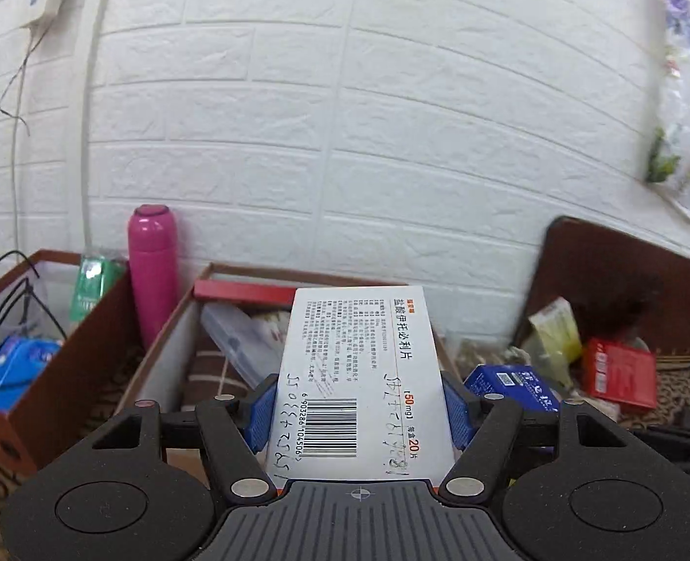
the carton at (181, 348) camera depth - 0.343 m
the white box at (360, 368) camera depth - 0.138 m
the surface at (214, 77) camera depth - 0.363 m
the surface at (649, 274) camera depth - 0.483 m
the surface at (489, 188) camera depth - 0.439 m
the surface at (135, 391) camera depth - 0.231 m
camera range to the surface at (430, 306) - 0.502 m
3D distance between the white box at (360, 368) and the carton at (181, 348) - 0.270 m
